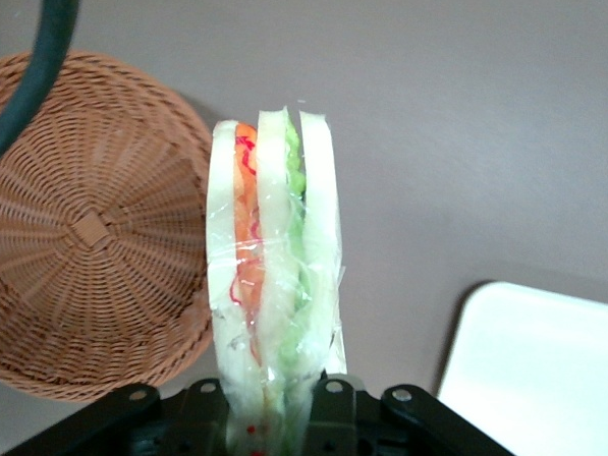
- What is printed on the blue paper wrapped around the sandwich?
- The wrapping is clear plastic, not blue paper.
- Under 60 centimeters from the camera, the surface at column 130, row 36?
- yep
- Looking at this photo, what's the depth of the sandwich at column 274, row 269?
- Looks like 13.8 centimeters.
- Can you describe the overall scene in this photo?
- A black gripper at the bottom edge is at a plastic-wrapped sandwich standing upright over a plain grey surface. A round brown woven basket lies on the left, with a dark green curved piece crossing the top left corner. A white object with rounded corners is at the lower right.
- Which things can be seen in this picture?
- A wrapped sandwich, a woven basket, a white rounded-corner object, a dark green curved piece and a black gripper are in view.
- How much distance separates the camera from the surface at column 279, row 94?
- It's 35.4 centimeters away.
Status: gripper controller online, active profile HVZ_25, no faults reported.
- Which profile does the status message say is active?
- The active profile is HVZ_25.
